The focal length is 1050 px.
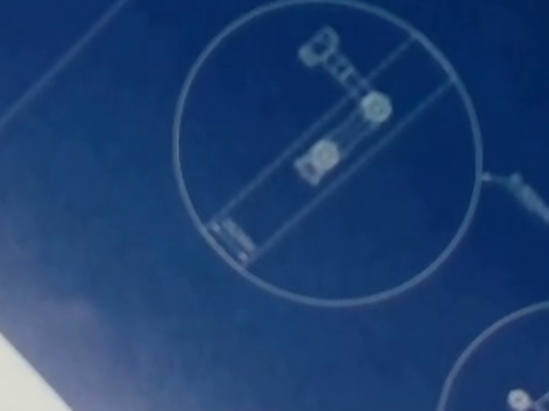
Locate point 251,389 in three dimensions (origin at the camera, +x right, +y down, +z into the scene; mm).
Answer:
(-3, 25, 147)

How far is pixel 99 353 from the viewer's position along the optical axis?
151 mm

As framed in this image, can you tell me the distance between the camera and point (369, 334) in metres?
0.142

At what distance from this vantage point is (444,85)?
134 millimetres

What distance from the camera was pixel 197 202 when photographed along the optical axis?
0.473 feet

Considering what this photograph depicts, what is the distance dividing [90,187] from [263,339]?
0.032 m

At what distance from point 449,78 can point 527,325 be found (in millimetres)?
34

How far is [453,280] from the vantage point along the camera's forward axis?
0.453 feet

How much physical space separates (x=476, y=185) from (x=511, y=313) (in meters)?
0.018

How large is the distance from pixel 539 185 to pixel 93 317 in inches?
2.53

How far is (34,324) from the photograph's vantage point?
15.2 cm

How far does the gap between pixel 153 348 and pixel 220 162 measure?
28 mm

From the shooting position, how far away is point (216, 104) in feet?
0.462

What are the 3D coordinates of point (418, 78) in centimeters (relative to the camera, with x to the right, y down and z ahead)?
(1.8, -1.6, 13.4)

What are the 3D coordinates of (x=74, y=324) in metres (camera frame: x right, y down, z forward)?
(-0.028, 0.017, 0.151)

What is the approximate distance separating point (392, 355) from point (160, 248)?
3.5 centimetres

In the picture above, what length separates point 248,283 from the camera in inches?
5.72

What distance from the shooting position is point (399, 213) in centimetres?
13.8
